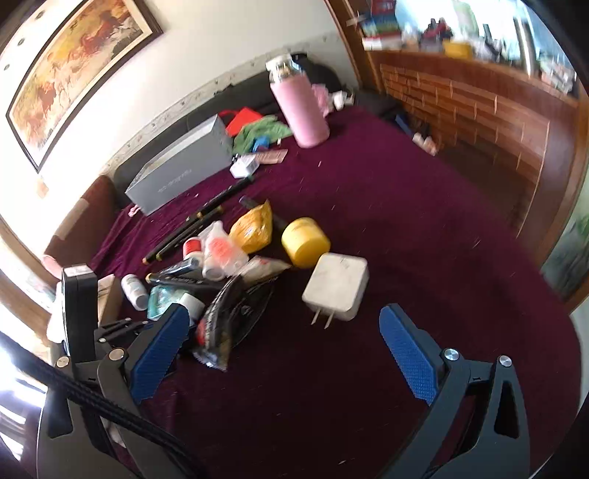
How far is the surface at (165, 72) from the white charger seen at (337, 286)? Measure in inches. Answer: 71.3 inches
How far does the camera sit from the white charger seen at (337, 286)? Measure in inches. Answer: 7.1 inches
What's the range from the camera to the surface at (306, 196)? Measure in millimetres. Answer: 308 millimetres
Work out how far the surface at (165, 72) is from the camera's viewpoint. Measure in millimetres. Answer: 1126 millimetres
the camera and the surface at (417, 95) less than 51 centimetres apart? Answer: no
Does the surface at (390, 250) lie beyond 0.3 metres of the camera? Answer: no
